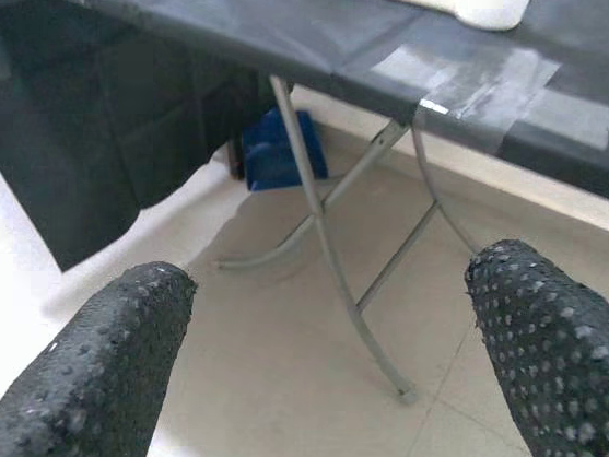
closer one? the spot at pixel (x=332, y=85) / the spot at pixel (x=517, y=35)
The spot at pixel (x=332, y=85)
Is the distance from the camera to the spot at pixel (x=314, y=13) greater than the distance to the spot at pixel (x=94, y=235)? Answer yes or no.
No
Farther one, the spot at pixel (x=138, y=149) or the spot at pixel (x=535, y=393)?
The spot at pixel (x=138, y=149)
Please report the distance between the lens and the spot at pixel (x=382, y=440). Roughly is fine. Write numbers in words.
Seventy-nine centimetres
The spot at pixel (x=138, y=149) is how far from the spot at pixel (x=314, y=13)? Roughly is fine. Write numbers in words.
Fifty-six centimetres
